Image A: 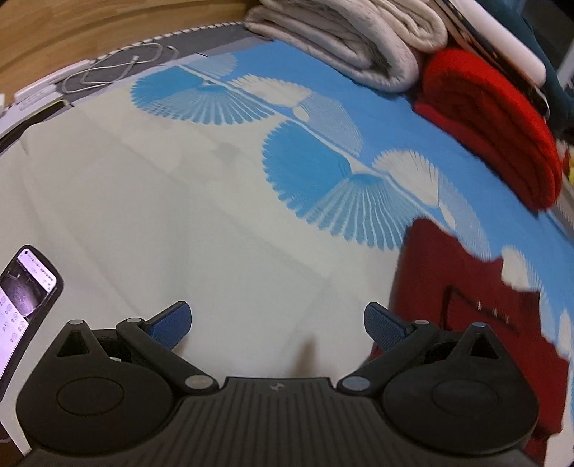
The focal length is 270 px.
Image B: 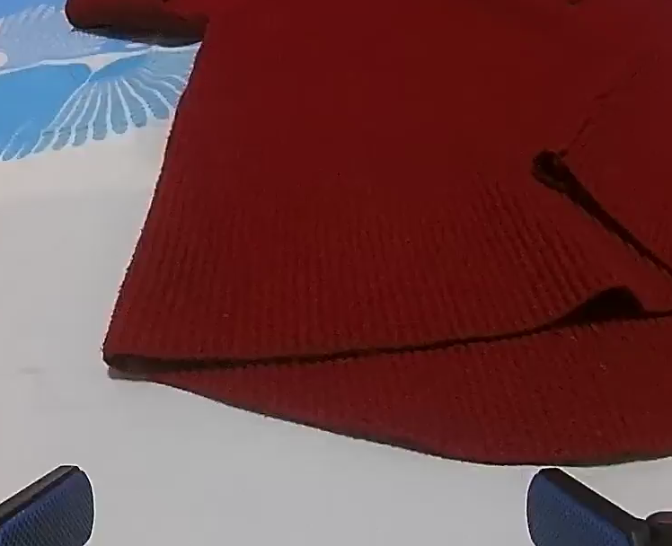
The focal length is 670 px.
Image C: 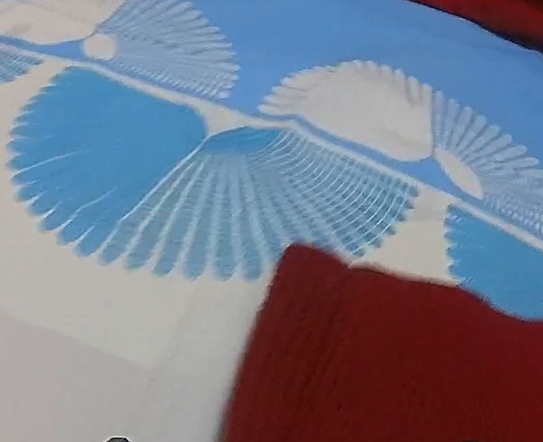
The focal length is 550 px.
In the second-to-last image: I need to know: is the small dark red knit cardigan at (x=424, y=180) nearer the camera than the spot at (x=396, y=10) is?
Yes.
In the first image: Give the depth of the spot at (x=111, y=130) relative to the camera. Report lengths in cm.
That's 30.1 centimeters.
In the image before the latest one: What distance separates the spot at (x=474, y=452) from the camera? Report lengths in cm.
I'd estimate 24.0 centimeters.
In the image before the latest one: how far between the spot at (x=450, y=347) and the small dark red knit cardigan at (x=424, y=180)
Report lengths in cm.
Close to 10.8 centimeters.
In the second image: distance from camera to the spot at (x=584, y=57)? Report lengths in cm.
It's roughly 44.1 centimeters from the lens.
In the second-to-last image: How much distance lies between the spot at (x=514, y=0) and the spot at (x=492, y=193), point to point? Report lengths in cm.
Close to 27.9 centimeters.
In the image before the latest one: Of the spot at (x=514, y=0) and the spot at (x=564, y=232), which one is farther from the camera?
The spot at (x=514, y=0) is further.
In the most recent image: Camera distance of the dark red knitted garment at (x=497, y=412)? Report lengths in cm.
Roughly 21.0 centimeters.
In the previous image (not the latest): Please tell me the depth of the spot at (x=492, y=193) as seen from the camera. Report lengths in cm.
Close to 33.7 centimeters.
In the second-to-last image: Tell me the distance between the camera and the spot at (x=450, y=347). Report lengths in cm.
About 27.5 centimeters.
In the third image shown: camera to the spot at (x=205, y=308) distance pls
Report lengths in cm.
The spot at (x=205, y=308) sits about 25.8 centimeters away.
